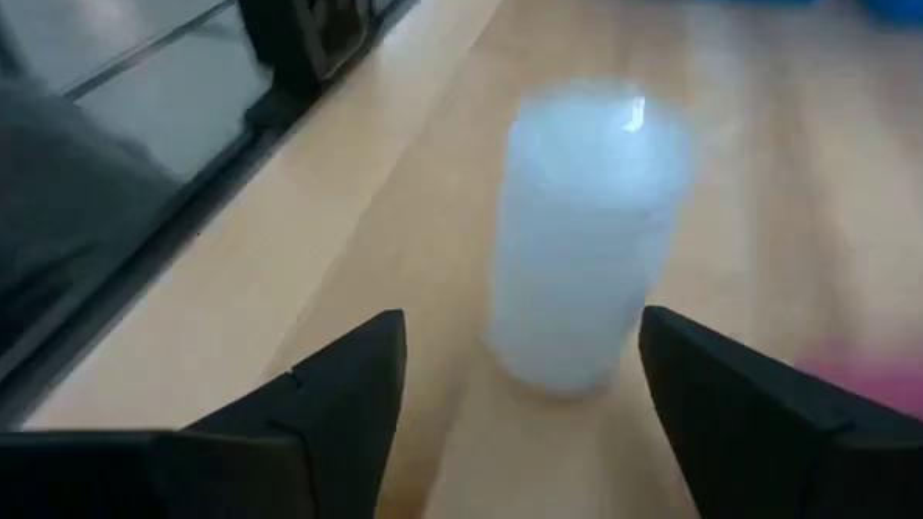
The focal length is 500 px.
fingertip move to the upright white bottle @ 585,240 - 0.3 in right / 1.1 in up / 0.8 in back
